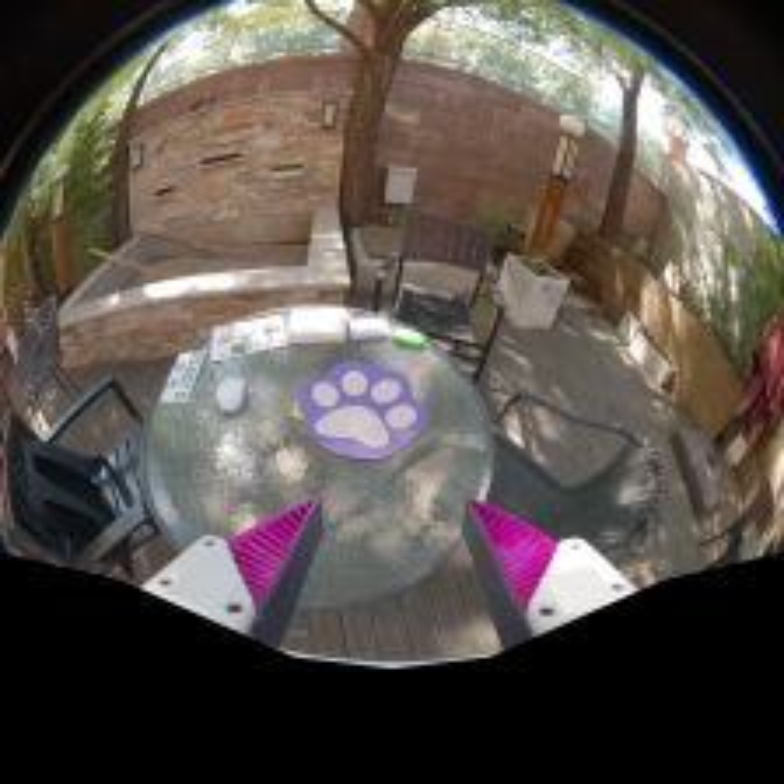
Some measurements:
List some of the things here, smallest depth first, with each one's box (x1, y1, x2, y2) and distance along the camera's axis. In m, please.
- white computer mouse: [217, 378, 245, 413], 0.586 m
- black patio chair: [486, 392, 668, 564], 0.612 m
- white paper: [161, 354, 206, 402], 0.624 m
- purple paw print mat: [298, 360, 427, 458], 0.633 m
- white paper: [210, 315, 287, 360], 0.766 m
- white paper: [350, 318, 392, 340], 0.806 m
- green marker: [392, 329, 427, 346], 0.808 m
- black patio chair: [371, 214, 504, 382], 1.517 m
- white planter pot: [500, 256, 570, 329], 2.248 m

